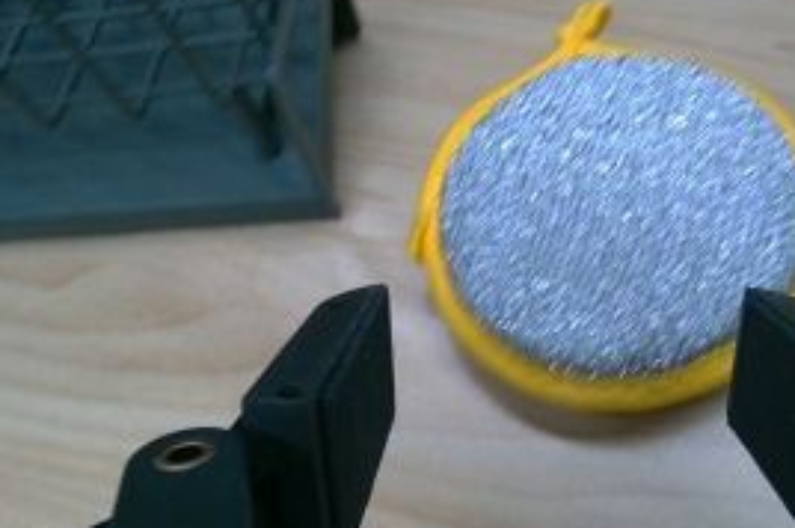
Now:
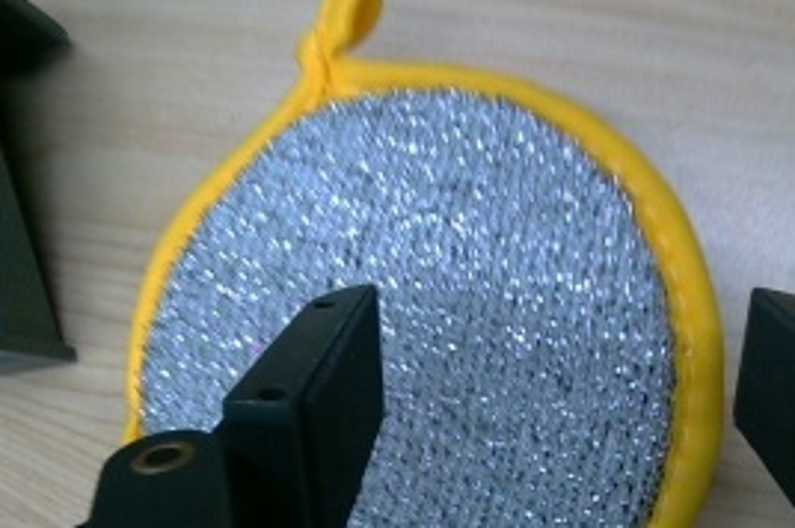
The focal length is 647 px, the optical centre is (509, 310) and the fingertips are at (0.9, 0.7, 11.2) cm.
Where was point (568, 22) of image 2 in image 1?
[713, 58]
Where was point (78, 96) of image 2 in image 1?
[364, 66]
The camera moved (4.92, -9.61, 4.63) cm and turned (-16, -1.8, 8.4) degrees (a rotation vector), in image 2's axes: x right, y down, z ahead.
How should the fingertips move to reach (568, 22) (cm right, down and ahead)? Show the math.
Same point in image 1: (713, 58)
Lens distortion: small
Without the rotation = (713, 58) rotated by (16, 1.8, -8.4) degrees = (713, -223)
Parallax in y = -223 - 22 = -245 px
Pixels from centre = -223 - 310 = -533 px
Depth = (focal length * move down - pixels from centre * move ahead) / parallax = (647 * (-9.61) - (-533) * 4.63) / (-245) = (-6217.67 - (-2467.79)) / (-245) = -3749.88 / (-245) = 15.3 cm
Right of the camera = (x - centre x) * depth / focal length = (568 - 509) * 15.3 / 647 = 1.4 cm
Down from the camera = (y - centre y) * depth / focal length = (22 - 310) * 15.3 / 647 = -6.8 cm
Offset = (right, down, depth) - fingertips = (1.4, -6.8, 15.3) - (0.9, 0.7, 11.2) = (0.5, -7.5, 4.1) cm
Between the fingers? no
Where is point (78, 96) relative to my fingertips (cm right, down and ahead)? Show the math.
Same point in image 1: (364, 66)
Lens distortion: small
Without the rotation = (364, 66) rotated by (16, 1.8, -8.4) degrees = (310, -139)
Parallax in y = -139 - 96 = -235 px
Pixels from centre = -139 - 310 = -449 px
Depth = (focal length * move down - pixels from centre * move ahead) / parallax = (647 * (-9.61) - (-449) * 4.63) / (-235) = (-6217.67 - (-2078.87)) / (-235) = -4138.8 / (-235) = 17.6 cm
Right of the camera = (x - centre x) * depth / focal length = (78 - 509) * 17.6 / 647 = -11.7 cm
Down from the camera = (y - centre y) * depth / focal length = (96 - 310) * 17.6 / 647 = -5.8 cm
Offset = (right, down, depth) - fingertips = (-11.7, -5.8, 17.6) - (0.9, 0.7, 11.2) = (-12.6, -6.5, 6.4) cm
Between the fingers? no
